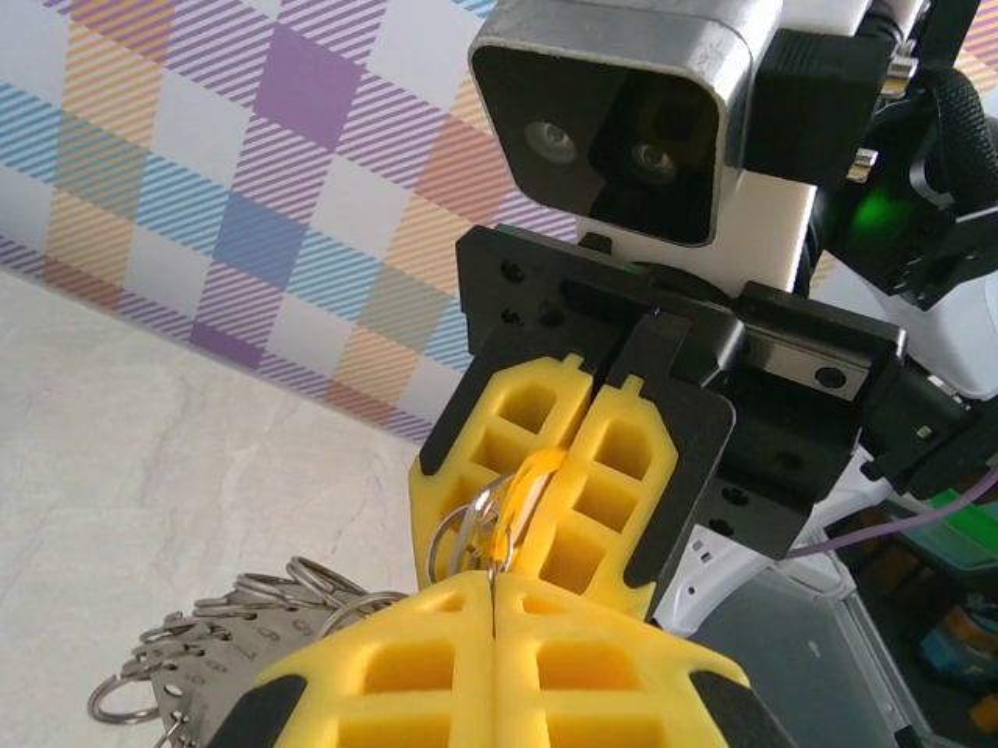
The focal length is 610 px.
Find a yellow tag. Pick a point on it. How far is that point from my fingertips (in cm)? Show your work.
Where the fingertips would meet: pixel (495, 607), depth ≈ 9.3 cm
Yellow tag: pixel (524, 491), depth ≈ 11.0 cm
Ahead = object depth − fingertip depth = 11.0 − 9.3 = 1.7 cm
Right of the fingertips ≈ 0.5 cm
Down from the fingertips ≈ -1.4 cm
Straight-line distance = √(ahead² + right² + down²) = √(1.7² + 0.5² + (-1.4)²) = 2.3 cm
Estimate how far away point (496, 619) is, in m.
0.075
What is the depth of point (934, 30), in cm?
16.4
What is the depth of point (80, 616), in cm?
42.3
